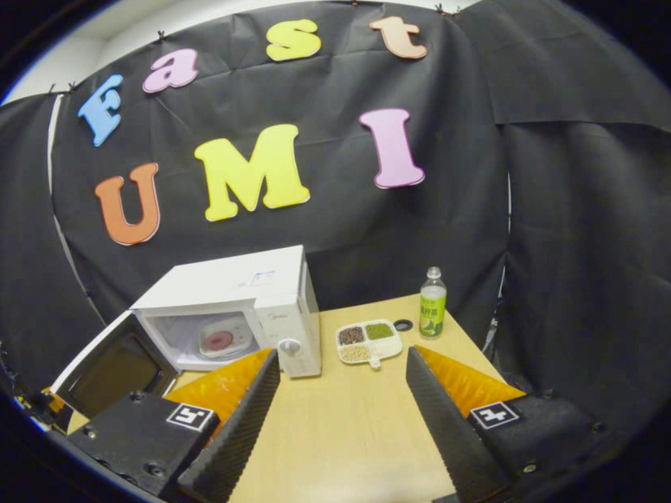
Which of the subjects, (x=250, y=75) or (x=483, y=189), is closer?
(x=250, y=75)

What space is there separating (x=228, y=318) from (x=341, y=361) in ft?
1.243

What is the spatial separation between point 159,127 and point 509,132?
124.9 centimetres

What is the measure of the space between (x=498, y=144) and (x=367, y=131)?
51.3cm

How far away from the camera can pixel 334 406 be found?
1.452ft

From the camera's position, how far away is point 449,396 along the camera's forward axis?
7.9 centimetres

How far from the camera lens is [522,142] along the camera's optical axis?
645 mm

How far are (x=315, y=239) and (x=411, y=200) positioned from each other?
354 millimetres

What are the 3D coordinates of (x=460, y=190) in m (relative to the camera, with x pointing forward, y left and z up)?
(0.817, -0.446, 0.248)

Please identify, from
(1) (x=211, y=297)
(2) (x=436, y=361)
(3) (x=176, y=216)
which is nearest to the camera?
(2) (x=436, y=361)

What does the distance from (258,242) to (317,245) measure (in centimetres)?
19.6

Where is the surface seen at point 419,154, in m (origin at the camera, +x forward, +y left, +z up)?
(0.762, -0.277, 0.365)

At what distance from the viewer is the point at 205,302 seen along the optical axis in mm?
465

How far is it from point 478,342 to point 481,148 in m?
1.062

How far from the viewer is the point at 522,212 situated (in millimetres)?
780

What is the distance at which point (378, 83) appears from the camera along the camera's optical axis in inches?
26.47

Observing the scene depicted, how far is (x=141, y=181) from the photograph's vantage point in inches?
26.92

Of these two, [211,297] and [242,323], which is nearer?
[211,297]

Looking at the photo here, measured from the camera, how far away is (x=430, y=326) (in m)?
0.577

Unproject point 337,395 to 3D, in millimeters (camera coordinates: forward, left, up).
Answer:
(474, -5, -351)

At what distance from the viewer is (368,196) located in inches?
31.56

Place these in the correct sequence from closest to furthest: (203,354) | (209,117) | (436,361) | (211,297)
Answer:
(436,361) → (211,297) → (203,354) → (209,117)
